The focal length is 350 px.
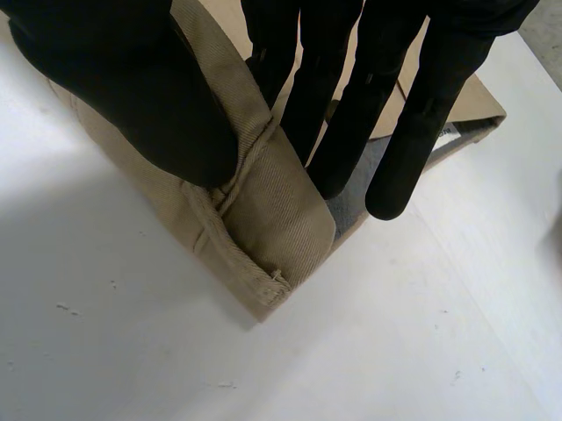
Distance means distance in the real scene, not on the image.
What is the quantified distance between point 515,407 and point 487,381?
0.079 ft

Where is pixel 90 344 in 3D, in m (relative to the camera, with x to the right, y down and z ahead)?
(-0.063, 0.046, 0.115)

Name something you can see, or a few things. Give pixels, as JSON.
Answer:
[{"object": "tan cloth", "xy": [273, 228]}]

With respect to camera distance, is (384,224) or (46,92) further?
(384,224)

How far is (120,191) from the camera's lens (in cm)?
14.0

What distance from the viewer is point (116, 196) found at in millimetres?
138

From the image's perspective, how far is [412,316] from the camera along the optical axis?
0.191m

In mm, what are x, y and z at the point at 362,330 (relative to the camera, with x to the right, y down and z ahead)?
(42, 61, 171)

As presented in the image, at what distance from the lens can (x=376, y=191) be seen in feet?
0.421

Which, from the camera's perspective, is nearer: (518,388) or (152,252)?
(152,252)

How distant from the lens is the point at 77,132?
14.1 cm

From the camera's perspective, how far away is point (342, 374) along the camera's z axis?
155 millimetres

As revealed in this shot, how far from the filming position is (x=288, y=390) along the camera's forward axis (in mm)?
140

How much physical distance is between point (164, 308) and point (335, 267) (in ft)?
0.284

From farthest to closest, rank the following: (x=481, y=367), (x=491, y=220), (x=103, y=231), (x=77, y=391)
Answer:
(x=491, y=220) > (x=481, y=367) > (x=103, y=231) > (x=77, y=391)

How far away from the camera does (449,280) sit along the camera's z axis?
0.720 feet

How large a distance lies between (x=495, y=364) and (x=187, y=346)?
191 mm
